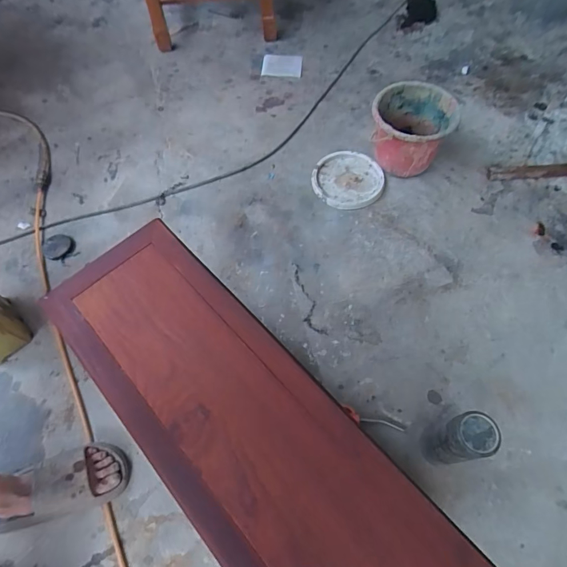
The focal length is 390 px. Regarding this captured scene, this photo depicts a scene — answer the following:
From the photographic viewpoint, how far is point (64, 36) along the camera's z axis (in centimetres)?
143.1

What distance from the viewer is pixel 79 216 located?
3.552 feet

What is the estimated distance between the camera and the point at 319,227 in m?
1.029

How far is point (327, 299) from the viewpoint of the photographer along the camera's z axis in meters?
0.937

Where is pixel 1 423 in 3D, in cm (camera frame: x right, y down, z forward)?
(-60.4, 30.0, 83.9)

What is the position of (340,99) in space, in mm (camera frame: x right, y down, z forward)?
(176, -571, 1214)

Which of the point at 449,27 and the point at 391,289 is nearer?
the point at 391,289

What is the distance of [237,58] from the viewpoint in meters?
1.338

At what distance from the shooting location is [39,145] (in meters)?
1.186

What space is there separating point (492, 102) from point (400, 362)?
870 millimetres

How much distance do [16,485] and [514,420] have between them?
947 mm

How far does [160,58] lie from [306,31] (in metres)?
0.505

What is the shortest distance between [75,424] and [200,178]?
0.697 metres

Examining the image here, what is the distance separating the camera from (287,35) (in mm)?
1343

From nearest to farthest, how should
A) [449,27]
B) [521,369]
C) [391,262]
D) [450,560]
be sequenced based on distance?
[450,560]
[521,369]
[391,262]
[449,27]

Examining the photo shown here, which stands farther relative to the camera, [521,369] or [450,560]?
[521,369]

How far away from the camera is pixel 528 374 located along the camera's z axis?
0.829 meters

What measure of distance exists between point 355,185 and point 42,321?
2.813ft

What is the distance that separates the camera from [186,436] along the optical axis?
19.55 inches

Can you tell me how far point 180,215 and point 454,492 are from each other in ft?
2.953

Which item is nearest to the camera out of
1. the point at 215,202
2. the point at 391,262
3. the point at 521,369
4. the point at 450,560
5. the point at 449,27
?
the point at 450,560

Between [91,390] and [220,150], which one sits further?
[220,150]

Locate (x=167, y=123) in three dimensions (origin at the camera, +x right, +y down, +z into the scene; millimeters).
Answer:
(-365, -506, 1235)
